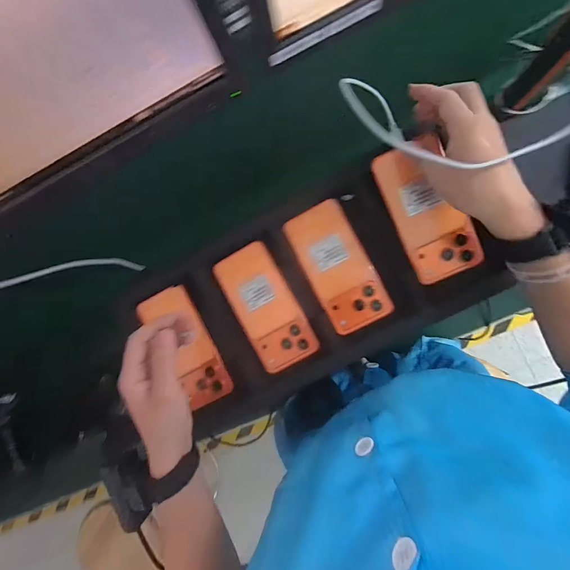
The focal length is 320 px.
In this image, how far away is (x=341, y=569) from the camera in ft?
0.716

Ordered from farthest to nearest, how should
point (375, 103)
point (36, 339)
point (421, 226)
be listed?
point (36, 339) → point (375, 103) → point (421, 226)

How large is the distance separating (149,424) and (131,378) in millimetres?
47

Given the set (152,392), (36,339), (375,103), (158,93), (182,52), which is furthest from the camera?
(36,339)

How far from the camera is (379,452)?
0.298 metres

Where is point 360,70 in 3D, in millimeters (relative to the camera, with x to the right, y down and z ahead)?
(134, -384, 578)

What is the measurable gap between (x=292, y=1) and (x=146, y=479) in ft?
1.359

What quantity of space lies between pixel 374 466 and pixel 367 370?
9.41 inches

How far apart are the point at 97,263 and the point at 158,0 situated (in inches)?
12.28

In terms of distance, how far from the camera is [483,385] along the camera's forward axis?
32.3cm

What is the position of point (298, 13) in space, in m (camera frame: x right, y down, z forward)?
(0.009, -0.179, 0.213)

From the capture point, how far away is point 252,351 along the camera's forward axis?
0.421 m

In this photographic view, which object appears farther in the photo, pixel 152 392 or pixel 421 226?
pixel 421 226

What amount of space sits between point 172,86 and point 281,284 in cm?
25.3

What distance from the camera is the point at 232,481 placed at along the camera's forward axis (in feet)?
1.311

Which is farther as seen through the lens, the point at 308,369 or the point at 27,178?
the point at 308,369

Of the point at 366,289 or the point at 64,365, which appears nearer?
the point at 366,289

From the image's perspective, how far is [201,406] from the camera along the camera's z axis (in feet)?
1.403

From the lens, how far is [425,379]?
36.5 centimetres

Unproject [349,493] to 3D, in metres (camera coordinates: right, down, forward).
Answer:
(0.054, 0.175, 0.271)

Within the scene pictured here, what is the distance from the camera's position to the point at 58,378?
743 mm

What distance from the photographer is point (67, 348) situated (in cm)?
75.2

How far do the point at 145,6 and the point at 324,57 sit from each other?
1.451 ft
